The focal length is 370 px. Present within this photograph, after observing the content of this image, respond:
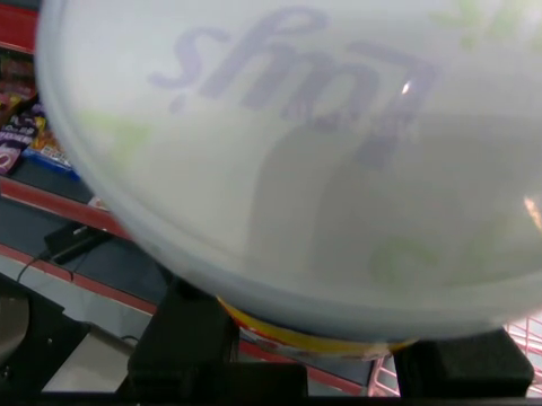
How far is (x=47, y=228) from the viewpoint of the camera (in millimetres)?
1153

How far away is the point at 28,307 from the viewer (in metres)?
0.331

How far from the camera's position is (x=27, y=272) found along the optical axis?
1167 millimetres

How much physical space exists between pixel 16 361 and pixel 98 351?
0.073 metres

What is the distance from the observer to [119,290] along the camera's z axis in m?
1.080

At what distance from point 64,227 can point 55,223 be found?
4.2 centimetres

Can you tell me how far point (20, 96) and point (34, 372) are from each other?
0.841 meters

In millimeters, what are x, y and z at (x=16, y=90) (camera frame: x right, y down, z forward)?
(-630, -278, 915)

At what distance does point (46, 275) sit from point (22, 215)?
20.8 cm

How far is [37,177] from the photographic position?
781mm

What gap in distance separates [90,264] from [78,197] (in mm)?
448

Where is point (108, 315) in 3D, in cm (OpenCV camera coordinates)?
(-49.2, 34.1, 112.1)

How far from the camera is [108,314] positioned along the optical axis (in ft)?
3.677

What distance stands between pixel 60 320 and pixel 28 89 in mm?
821

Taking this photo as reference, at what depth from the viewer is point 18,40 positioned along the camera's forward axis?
0.366 meters

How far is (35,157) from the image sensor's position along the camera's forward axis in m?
0.787

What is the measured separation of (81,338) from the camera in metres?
0.300

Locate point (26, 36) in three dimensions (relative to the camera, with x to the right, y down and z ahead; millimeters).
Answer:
(-239, -163, 362)
